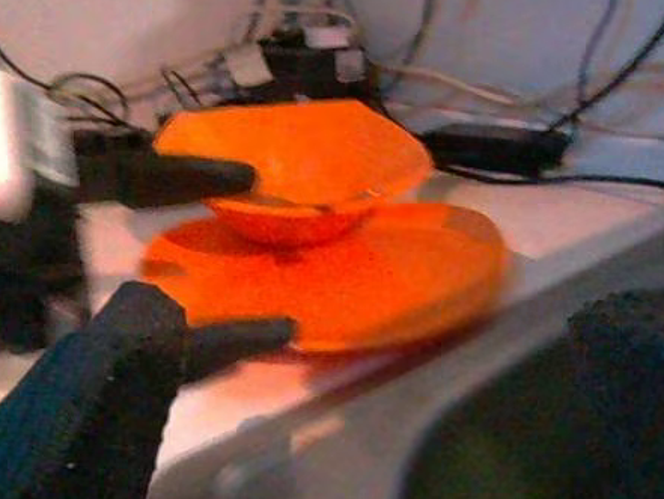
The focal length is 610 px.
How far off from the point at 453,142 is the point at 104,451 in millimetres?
562

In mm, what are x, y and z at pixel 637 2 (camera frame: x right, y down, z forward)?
(232, -188, 458)

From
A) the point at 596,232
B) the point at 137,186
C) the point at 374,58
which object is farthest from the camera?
the point at 374,58

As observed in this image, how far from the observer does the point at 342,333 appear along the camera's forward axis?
0.965ft

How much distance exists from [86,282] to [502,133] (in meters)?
0.471

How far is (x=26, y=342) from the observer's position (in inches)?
7.53

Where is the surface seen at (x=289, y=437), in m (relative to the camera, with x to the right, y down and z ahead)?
(-0.017, 0.075, 0.239)

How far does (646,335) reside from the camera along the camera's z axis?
82mm

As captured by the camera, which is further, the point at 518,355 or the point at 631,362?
the point at 518,355

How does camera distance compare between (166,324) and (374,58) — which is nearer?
(166,324)

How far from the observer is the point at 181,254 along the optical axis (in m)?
0.406

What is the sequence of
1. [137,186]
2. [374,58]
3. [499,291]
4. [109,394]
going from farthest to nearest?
[374,58] → [499,291] → [137,186] → [109,394]

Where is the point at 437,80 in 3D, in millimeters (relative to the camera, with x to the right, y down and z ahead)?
(116, -186, 672)

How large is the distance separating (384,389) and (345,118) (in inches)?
11.01

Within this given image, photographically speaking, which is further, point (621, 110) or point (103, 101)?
point (103, 101)

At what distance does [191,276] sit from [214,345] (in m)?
0.175

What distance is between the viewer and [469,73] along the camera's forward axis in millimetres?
631

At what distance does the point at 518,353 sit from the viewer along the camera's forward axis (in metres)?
0.296

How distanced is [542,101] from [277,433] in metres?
0.439

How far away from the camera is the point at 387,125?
0.463m

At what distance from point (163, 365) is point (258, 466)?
0.152 meters

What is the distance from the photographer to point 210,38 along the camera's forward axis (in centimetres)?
84.8

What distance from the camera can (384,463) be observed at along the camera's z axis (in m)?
0.226
